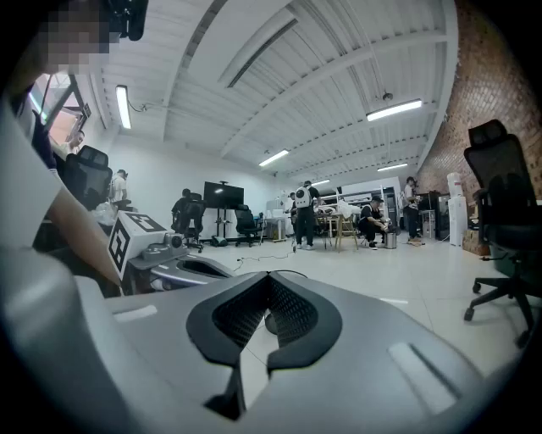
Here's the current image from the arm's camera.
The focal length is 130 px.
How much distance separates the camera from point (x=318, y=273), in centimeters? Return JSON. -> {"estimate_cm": 125.0}
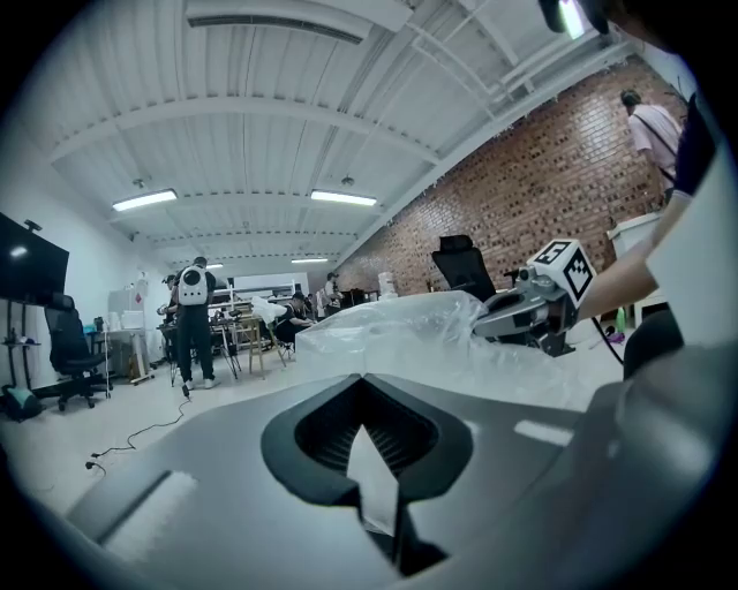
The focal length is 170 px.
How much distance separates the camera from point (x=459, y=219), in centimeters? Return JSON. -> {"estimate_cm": 224.5}
